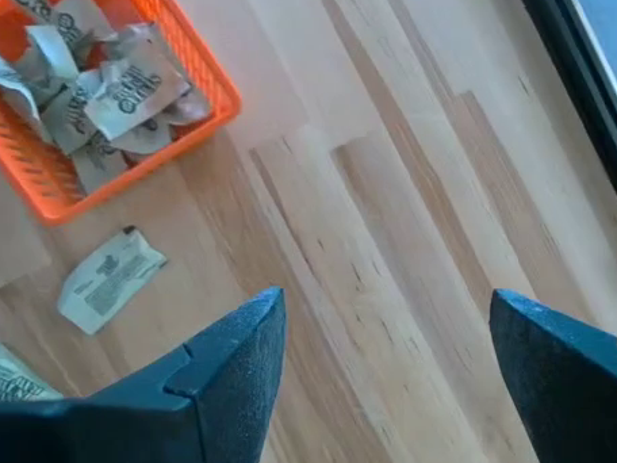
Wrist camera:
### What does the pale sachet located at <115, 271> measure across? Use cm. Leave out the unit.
3.4

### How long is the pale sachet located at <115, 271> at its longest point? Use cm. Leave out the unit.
6.2

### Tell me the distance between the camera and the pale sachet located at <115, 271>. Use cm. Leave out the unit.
26.0

